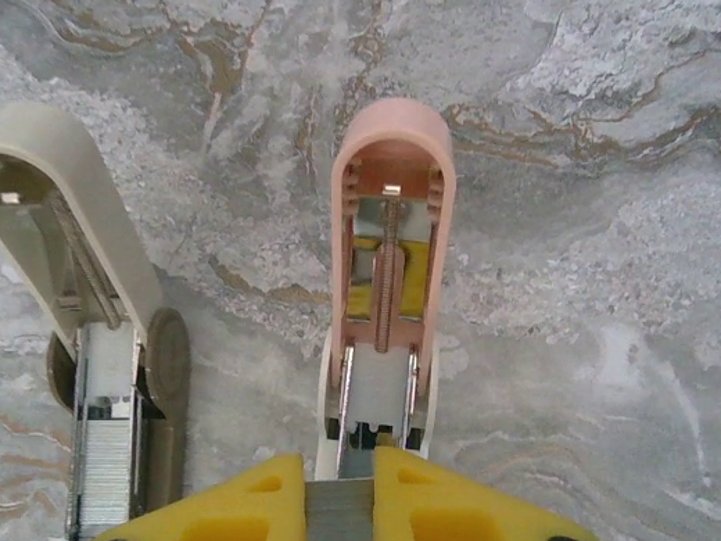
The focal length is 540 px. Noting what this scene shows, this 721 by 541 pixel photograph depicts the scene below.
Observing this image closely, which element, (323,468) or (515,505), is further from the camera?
(323,468)

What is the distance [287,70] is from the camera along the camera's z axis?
0.18 m

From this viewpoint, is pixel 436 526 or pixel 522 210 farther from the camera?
pixel 522 210

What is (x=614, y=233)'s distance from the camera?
0.16 m

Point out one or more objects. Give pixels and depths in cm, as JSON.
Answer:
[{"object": "worktop", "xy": [609, 221], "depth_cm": 15.8}, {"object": "stapler", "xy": [383, 311], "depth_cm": 11.9}, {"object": "staples", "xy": [340, 533], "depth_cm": 9.3}, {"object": "channel", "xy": [376, 394], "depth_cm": 12.6}]

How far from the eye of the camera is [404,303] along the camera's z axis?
11.8 cm

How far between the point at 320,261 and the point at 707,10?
148 mm

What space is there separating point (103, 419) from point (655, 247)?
0.505ft

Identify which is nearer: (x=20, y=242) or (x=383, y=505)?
(x=383, y=505)

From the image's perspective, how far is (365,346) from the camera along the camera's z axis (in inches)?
5.01

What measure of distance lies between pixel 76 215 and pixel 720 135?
0.577 feet

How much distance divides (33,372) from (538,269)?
14.7 cm

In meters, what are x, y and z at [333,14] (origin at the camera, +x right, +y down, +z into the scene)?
(-0.009, -0.087, 0.184)

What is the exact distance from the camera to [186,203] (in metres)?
0.17

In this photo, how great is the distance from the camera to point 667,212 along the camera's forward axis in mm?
159

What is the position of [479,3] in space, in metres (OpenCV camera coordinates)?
(0.039, -0.089, 0.183)

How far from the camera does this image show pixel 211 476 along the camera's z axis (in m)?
0.14

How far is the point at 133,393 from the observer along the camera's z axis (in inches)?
4.97
